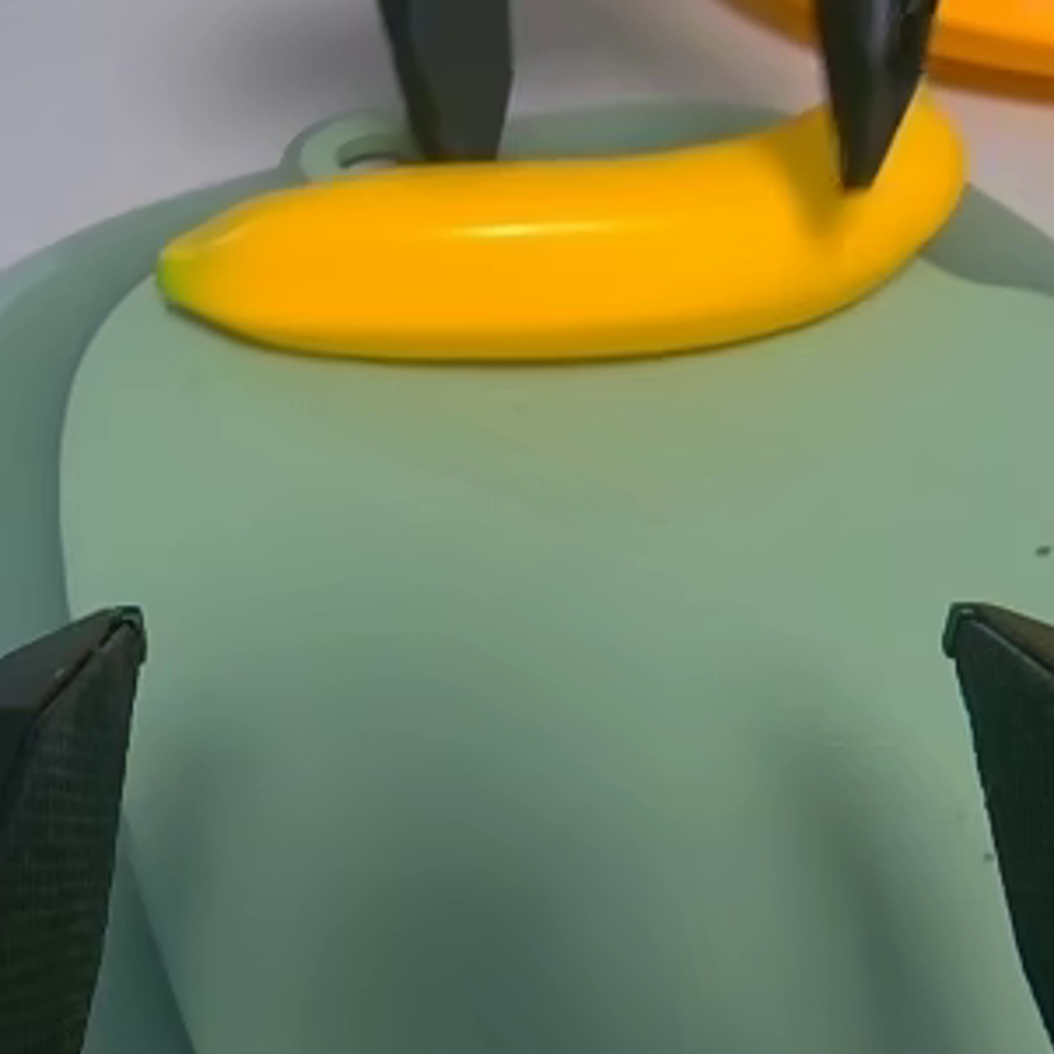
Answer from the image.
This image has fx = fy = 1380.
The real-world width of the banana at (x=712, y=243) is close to 4cm.
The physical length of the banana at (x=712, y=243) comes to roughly 15cm.
